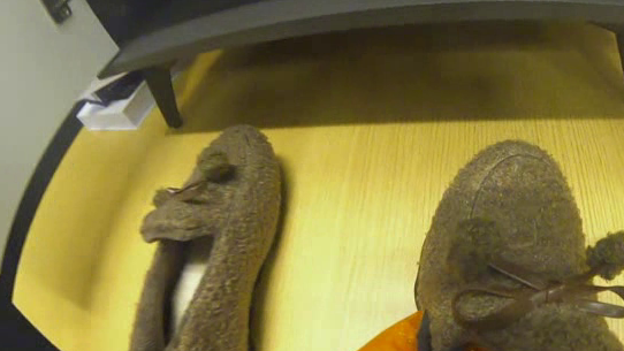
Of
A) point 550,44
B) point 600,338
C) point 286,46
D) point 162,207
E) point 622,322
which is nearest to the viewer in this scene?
point 600,338

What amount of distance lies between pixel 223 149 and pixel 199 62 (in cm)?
28.8

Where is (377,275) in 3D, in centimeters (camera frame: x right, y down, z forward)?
(3.8, 7.2, 22.3)

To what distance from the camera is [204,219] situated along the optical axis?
219mm

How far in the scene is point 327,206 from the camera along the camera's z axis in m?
0.27

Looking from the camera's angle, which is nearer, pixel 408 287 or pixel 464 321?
pixel 464 321

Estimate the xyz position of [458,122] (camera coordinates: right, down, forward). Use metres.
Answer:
(0.113, -0.047, 0.265)

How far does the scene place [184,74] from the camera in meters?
0.48

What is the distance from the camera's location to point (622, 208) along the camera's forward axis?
17.3 centimetres

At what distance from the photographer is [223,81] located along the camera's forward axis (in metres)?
0.43

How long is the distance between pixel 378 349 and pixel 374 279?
11.0cm

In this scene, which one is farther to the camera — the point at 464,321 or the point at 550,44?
the point at 550,44

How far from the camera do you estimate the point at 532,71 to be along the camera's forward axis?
26.6 cm

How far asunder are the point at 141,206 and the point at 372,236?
24.8cm

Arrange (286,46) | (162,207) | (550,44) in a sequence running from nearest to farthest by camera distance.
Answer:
(162,207) < (550,44) < (286,46)

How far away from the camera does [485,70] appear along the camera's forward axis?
28.6cm

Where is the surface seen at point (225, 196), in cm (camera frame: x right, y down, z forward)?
(-5.8, 1.5, 23.7)

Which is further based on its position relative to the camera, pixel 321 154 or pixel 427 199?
pixel 321 154

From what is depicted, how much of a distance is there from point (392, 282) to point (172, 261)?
0.15m

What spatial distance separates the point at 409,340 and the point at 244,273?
0.13 meters

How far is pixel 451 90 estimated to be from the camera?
28.7 cm

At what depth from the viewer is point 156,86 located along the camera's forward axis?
359mm
